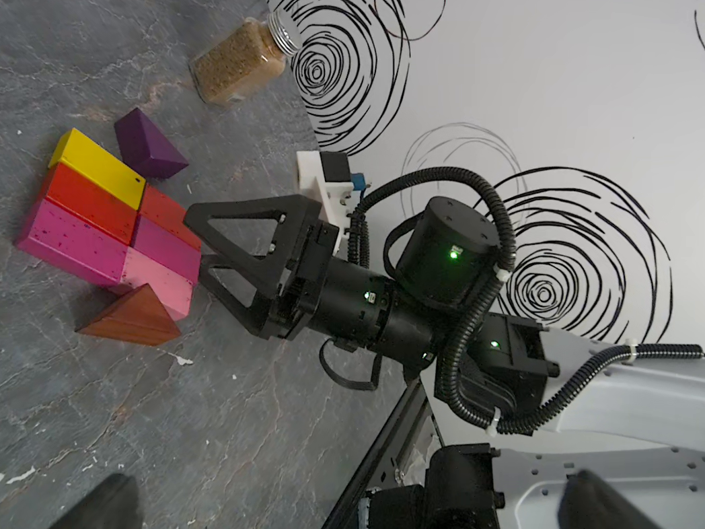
| the yellow wooden brick @ (80, 151) offset left or right | Left by 18.3 centimeters |
| L/R offset to the pink brick @ (58, 237) | Left by 17.4 centimeters |
| gripper advance to level with the yellow wooden brick @ (80, 151) | 23.9 centimeters |
| TCP to the pink brick @ (58, 237) along tool axis | 18.1 centimeters |
